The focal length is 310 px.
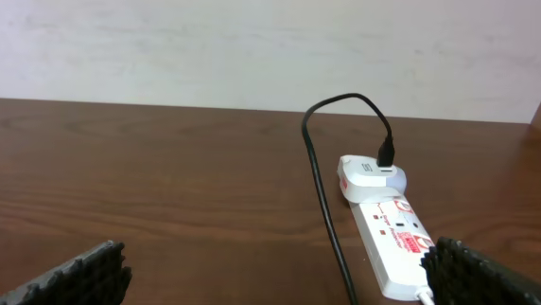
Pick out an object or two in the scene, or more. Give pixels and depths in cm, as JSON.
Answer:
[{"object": "white adapter", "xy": [369, 173], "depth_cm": 34.0}, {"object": "socket", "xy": [392, 232], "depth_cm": 30.4}]

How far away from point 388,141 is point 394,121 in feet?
0.973

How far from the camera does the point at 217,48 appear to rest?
56.4cm

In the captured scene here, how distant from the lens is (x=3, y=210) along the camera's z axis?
345 millimetres

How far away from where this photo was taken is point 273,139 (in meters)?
0.512

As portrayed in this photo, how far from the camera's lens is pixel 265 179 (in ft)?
1.358

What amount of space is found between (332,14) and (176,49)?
0.287 m

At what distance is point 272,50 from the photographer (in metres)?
0.569

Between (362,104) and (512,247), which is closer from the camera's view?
(512,247)

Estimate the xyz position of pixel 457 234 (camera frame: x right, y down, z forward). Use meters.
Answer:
(0.214, 0.094, 0.347)

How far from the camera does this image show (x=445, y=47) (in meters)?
0.575

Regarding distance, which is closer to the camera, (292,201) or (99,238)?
(99,238)

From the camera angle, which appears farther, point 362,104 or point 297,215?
point 362,104

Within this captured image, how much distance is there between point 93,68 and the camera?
0.574m

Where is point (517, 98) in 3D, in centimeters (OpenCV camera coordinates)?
(50.9, -11.2, 62.8)

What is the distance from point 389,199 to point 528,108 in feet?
1.723

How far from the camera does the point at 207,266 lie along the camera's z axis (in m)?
0.289

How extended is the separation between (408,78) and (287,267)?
0.476m
